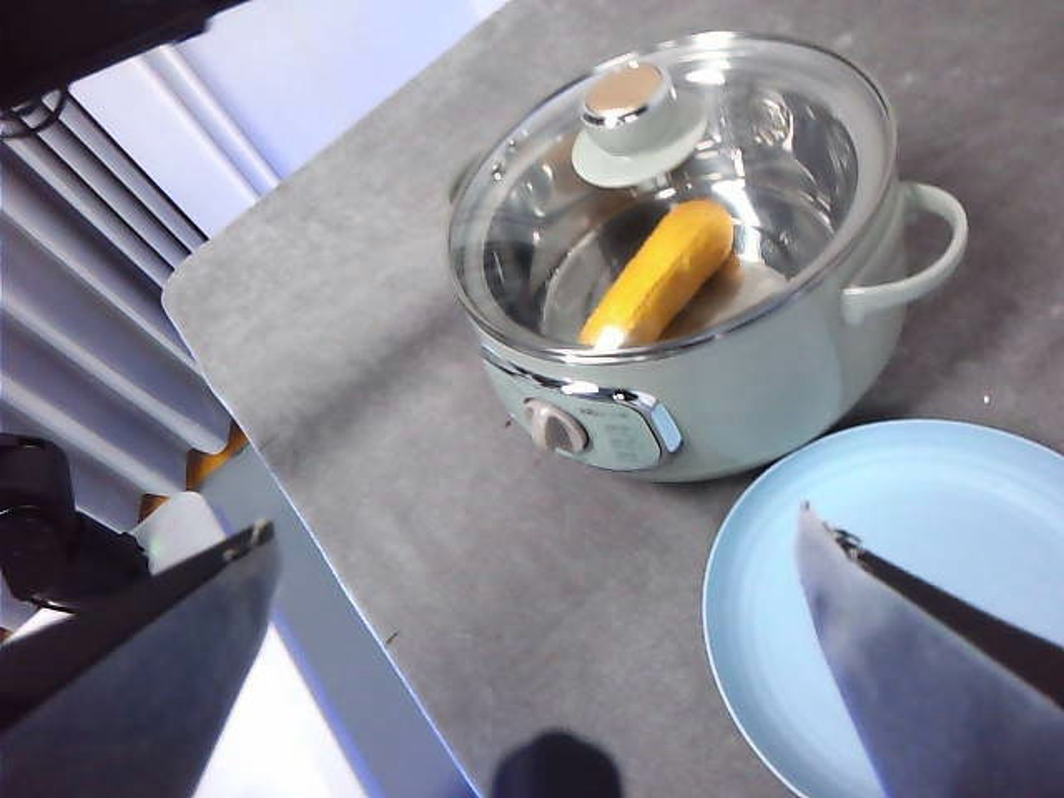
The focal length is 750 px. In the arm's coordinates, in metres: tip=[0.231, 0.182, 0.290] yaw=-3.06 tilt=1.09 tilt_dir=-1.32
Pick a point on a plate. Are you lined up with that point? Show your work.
Plate: pixel (948, 507)
Going straight down, the gripper lands: below the picture
Gap right in the picture ≈ 0.131 m
Gap up in the picture ≈ 0.135 m
Picture right, in the arm's axes = (cos(yaw), sin(yaw)) = (cos(-3.06), sin(-3.06)) = (-0.997, -0.082)
Picture up, in the arm's axes = (-sin(yaw), cos(yaw)) = (0.082, -0.997)
Move = gap right × picture right + gap up × picture up = 0.131 × (-0.997, -0.082) + 0.135 × (0.082, -0.997) = (-0.120, -0.145) m
New position = tip + move = (0.231, 0.182) + (-0.120, -0.145) = (0.111, 0.037) m
Length of the move = √((-0.120)² + (-0.145)²) = 0.188 m
Lined up (within 0.02 m)? 0.188 ≥ 0.02, so no
